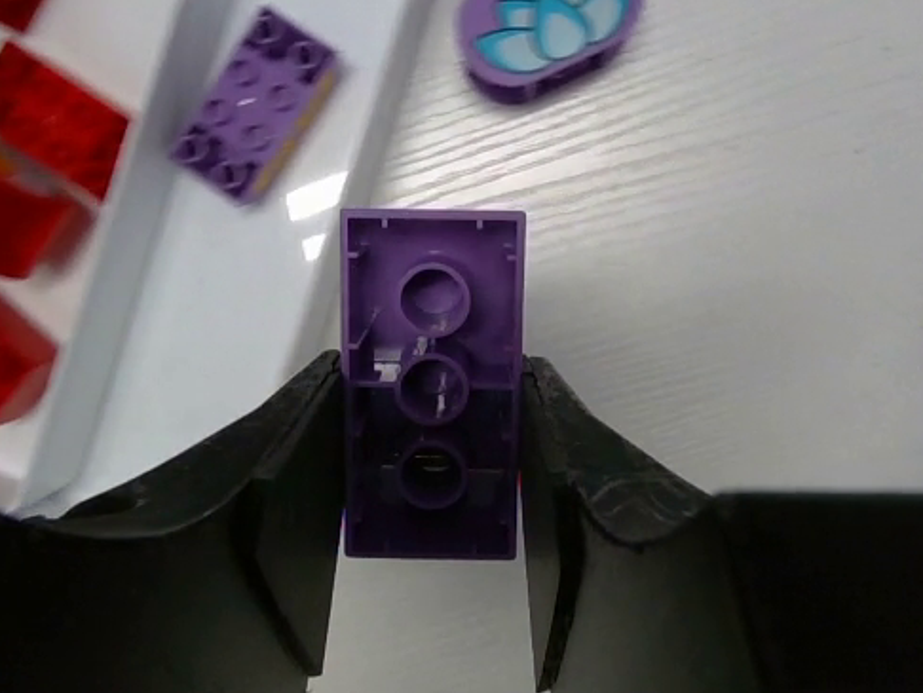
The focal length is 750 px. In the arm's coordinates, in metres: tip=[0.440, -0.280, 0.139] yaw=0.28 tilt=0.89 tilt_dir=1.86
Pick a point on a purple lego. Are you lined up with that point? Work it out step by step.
Purple lego: pixel (432, 280)
Where the gripper would land if lowered straight down: (435, 371)
Offset right in the picture ≈ 0.001 m
Offset up in the picture ≈ 0.018 m
Picture right, in the arm's axes = (cos(yaw), sin(yaw)) = (cos(0.28), sin(0.28)) = (0.961, 0.276)
Picture up, in the arm's axes = (-sin(yaw), cos(yaw)) = (-0.276, 0.961)
Move = offset right · picture right + offset up · picture up = 0.001 · (0.961, 0.276) + 0.018 · (-0.276, 0.961) = (-0.004, 0.018) m
New position = tip + move = (0.440, -0.280) + (-0.004, 0.018) = (0.436, -0.262) m
Length of the move = √((-0.004)² + 0.018²) = 0.018 m
Lined up (within 0.02 m)? 0.018 < 0.02, so yes
